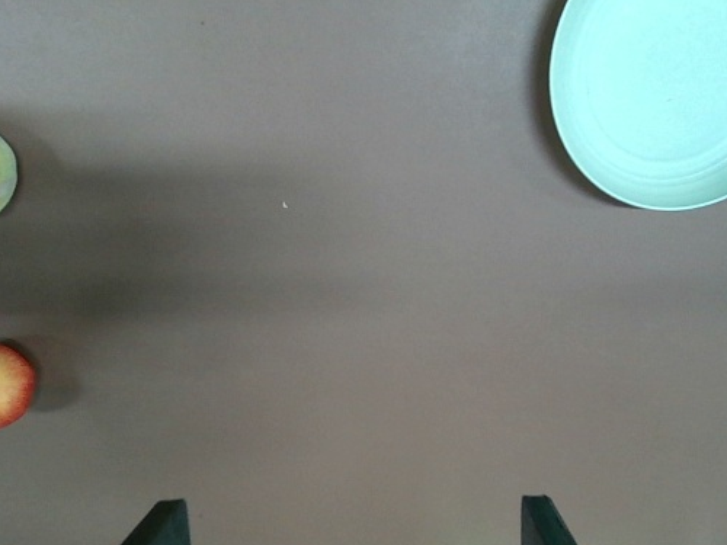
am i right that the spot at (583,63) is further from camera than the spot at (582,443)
no
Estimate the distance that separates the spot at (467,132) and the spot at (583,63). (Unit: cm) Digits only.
10.3
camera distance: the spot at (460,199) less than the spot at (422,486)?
yes
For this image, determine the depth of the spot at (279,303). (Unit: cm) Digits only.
50.7
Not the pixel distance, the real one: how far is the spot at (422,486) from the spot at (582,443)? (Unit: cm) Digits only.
16.9
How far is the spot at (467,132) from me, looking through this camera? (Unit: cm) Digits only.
45.9
